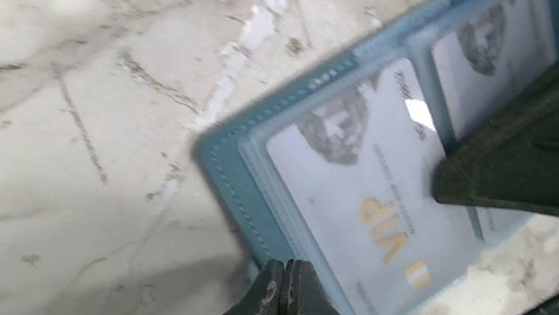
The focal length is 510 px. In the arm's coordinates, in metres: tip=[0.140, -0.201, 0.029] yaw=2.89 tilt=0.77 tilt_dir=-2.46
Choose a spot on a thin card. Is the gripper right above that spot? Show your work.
Thin card: pixel (356, 155)
Going straight down, the gripper lands at: (263, 251)
Error right in the image ≈ 0.034 m
Error up in the image ≈ 0.027 m
Image right, in the arm's axes = (cos(yaw), sin(yaw)) = (cos(2.89), sin(2.89)) = (-0.969, 0.249)
Image up, in the arm's axes = (-sin(yaw), cos(yaw)) = (-0.249, -0.969)
Move = error right × image right + error up × image up = 0.034 × (-0.969, 0.249) + 0.027 × (-0.249, -0.969) = (-0.040, -0.018) m
Goal = tip + move = (0.140, -0.201) + (-0.040, -0.018) = (0.100, -0.219) m
Length of the move = √((-0.040)² + (-0.018)²) = 0.044 m
Lined up (within 0.02 m)? 0.044 ≥ 0.02, so no
